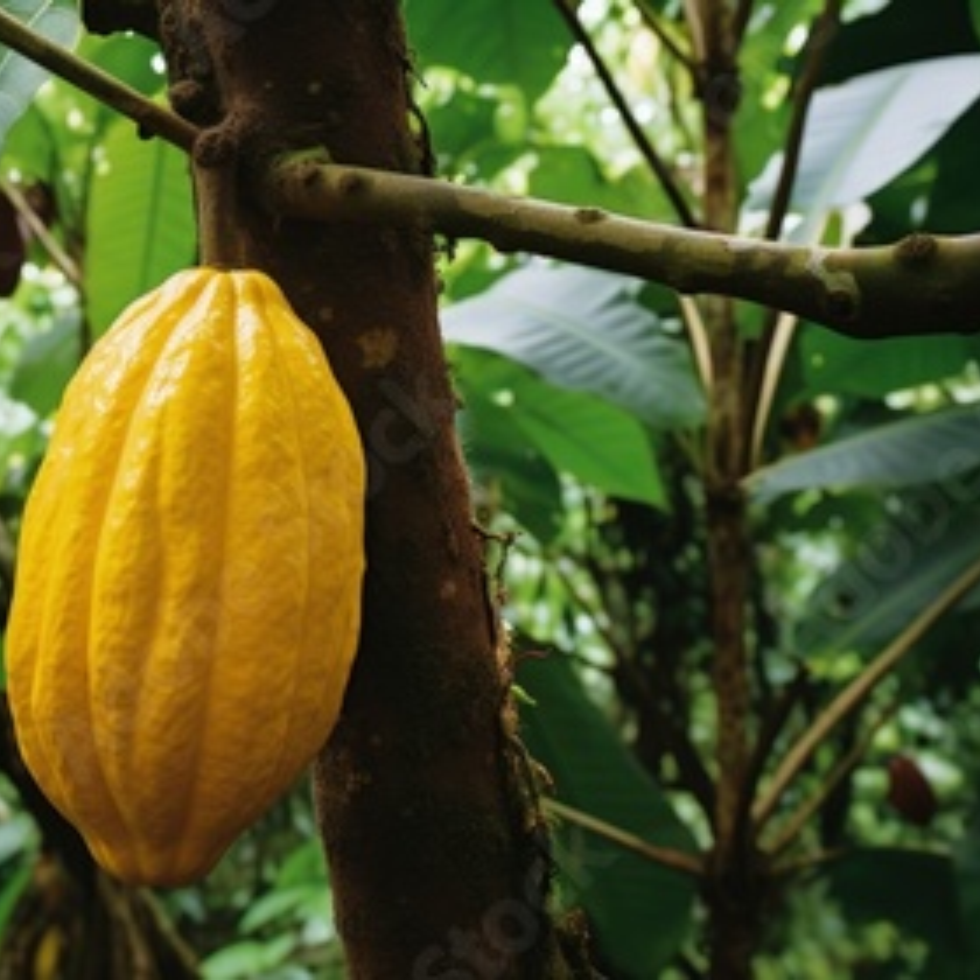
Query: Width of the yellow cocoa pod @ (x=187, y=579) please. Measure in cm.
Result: 11
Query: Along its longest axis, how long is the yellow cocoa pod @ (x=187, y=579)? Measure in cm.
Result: 20
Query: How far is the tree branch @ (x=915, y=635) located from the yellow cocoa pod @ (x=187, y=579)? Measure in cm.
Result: 70
